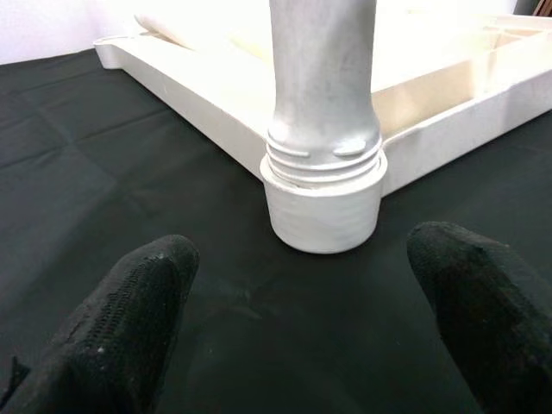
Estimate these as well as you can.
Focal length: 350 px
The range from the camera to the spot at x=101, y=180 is 10 inches.
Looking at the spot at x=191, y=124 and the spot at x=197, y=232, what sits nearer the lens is the spot at x=197, y=232.
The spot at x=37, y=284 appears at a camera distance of 7 inches.
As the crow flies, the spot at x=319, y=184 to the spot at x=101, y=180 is 7 inches.
